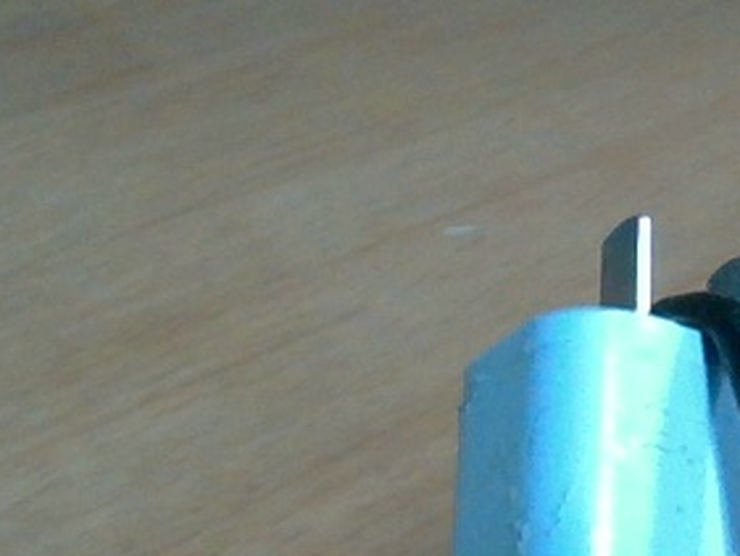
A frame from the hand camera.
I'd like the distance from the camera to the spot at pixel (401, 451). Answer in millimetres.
It's 189mm away.
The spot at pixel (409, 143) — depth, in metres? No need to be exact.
Its depth is about 0.28m.
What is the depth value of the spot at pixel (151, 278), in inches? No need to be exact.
Somewhere near 9in.
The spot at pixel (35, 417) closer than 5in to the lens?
no
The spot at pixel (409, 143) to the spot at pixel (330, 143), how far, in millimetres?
20mm or so.
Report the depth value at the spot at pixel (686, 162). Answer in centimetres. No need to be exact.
About 27cm from the camera.
